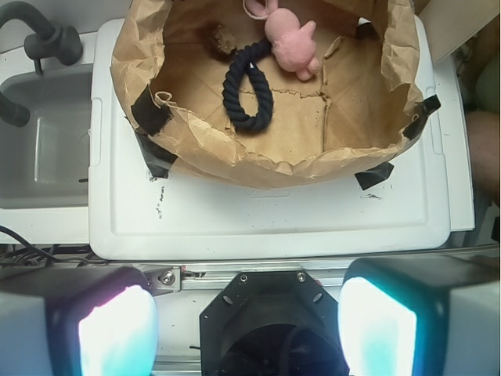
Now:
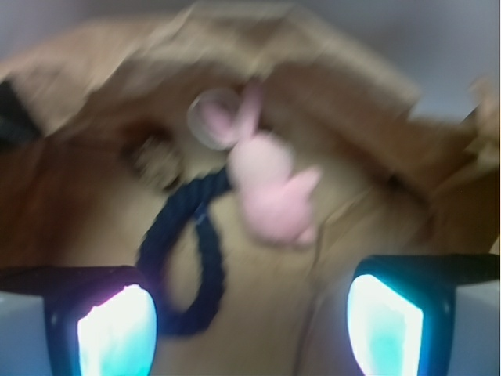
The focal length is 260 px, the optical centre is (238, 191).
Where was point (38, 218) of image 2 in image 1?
[155, 86]
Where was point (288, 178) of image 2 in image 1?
[299, 27]
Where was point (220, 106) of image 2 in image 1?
out of view
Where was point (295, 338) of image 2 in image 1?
[318, 130]
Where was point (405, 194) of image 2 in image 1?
[365, 39]
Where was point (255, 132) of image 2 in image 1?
[278, 7]
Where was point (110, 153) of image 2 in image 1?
[191, 46]
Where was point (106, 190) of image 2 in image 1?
[193, 66]
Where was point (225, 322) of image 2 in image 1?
[275, 127]
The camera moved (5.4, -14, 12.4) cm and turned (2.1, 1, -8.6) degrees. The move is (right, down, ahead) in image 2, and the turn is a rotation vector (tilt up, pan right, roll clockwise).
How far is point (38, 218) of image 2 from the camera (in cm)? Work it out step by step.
Match in image 1: (155, 86)
Lens distortion: too large to triangulate
Estimated depth ≈ 16.6 cm
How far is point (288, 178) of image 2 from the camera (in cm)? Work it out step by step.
Match in image 1: (299, 27)
Lens distortion: too large to triangulate
Estimated depth ≈ 13.7 cm
